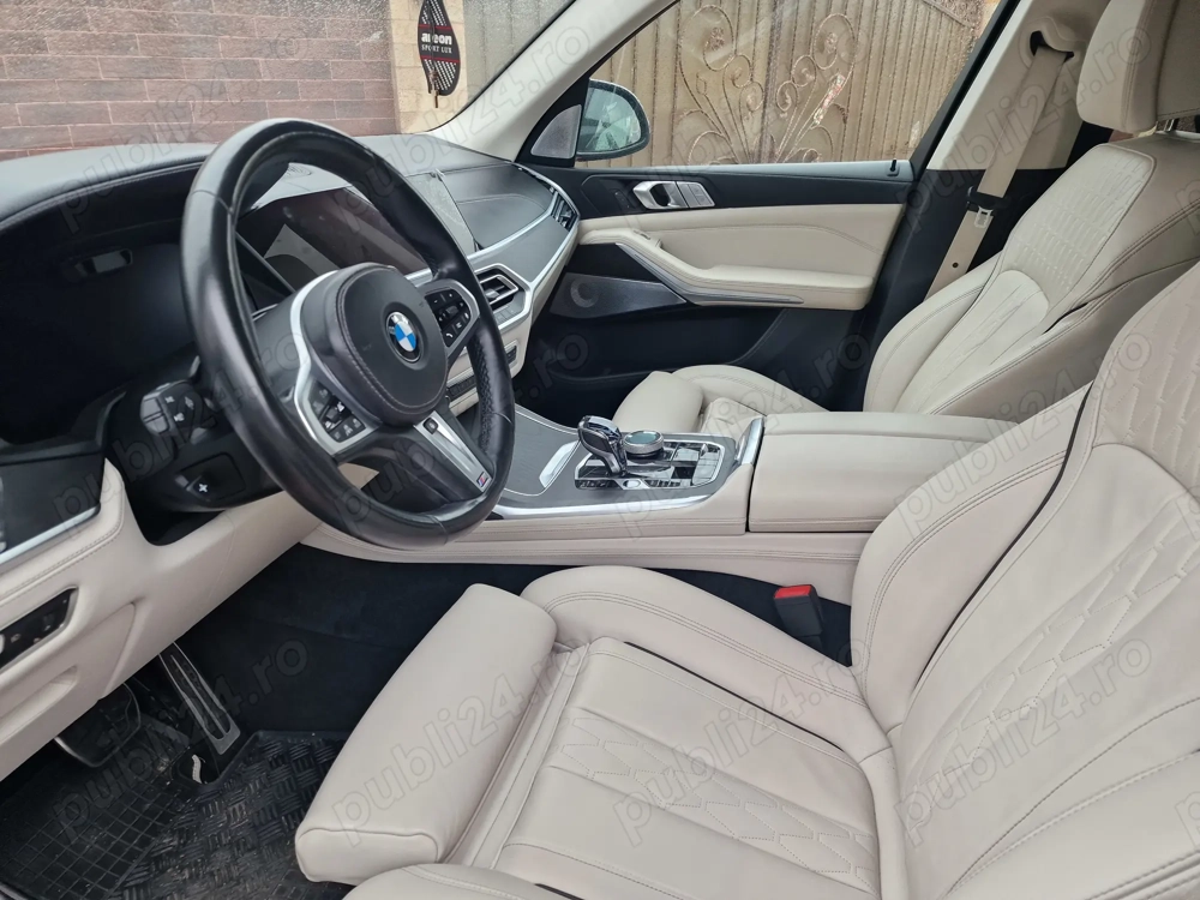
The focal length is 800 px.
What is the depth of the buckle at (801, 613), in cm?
95.2
